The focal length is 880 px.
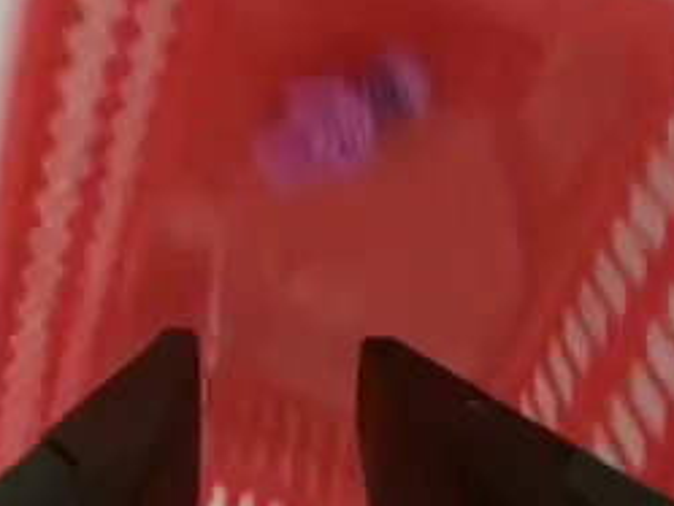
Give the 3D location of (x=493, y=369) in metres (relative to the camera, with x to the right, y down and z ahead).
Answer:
(0.031, 0.023, 0.186)

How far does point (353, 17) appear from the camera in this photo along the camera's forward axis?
15.7 cm

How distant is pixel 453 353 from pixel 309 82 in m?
0.064

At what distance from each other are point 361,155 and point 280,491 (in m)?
0.084

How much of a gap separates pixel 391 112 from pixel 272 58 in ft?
0.080

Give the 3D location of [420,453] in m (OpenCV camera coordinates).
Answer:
(0.007, 0.019, 0.086)

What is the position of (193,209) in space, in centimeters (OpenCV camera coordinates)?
(-2.9, -0.9, 17.5)

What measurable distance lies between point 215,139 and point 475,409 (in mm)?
98

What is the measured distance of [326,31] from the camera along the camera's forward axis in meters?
0.158

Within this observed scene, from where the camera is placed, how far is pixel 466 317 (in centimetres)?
18.3

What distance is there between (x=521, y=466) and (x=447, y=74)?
0.100m

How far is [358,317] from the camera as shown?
0.186m

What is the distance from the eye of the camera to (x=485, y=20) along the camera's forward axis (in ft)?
0.514

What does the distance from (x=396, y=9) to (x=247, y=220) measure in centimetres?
5.0

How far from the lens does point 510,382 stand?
0.185 meters

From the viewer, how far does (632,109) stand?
0.161 m

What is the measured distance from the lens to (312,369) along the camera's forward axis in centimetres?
19.2

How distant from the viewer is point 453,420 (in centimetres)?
8.3
